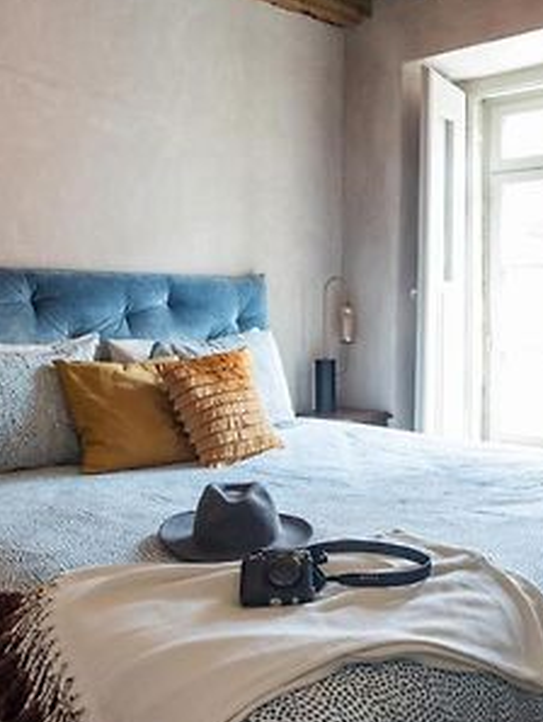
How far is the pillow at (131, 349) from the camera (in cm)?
265.3
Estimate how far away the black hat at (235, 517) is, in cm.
144.5
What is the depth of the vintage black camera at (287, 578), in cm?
115.7
